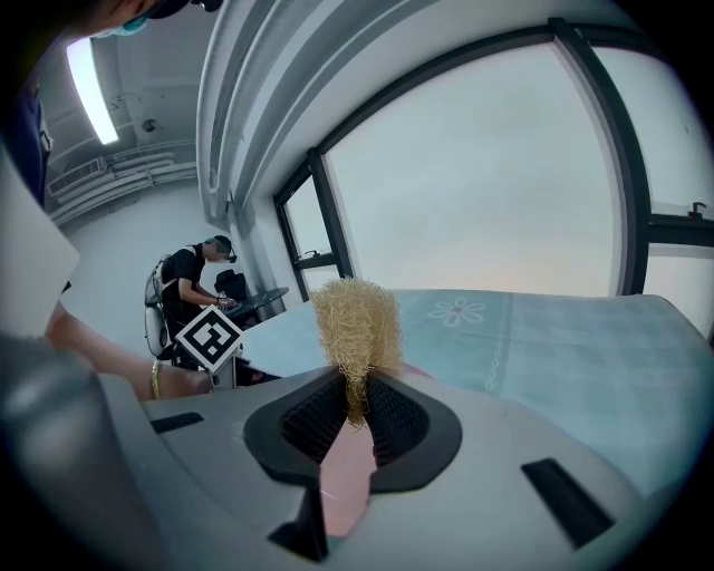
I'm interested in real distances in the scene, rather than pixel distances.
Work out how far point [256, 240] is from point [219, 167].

0.99 m.

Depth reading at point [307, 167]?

1.23 m.

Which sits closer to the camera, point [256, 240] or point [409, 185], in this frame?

Point [409, 185].

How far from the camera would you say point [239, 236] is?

2.11 m.

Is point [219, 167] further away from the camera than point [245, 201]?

No.

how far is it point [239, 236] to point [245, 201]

0.54 m.

